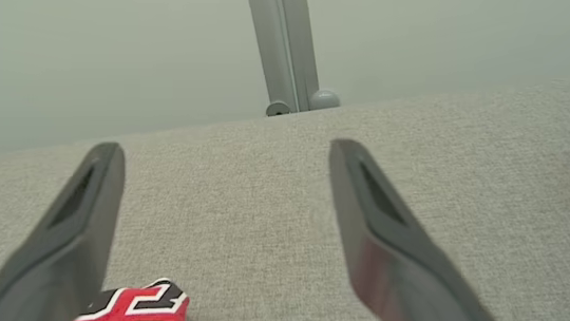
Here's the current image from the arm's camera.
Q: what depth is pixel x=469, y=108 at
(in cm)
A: 41 cm
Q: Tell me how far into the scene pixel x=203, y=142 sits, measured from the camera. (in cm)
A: 42 cm
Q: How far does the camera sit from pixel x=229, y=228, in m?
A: 0.31 m
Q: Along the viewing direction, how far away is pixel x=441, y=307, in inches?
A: 3 in
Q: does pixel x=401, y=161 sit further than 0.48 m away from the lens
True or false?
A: False
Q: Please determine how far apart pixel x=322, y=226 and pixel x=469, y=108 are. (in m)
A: 0.17 m
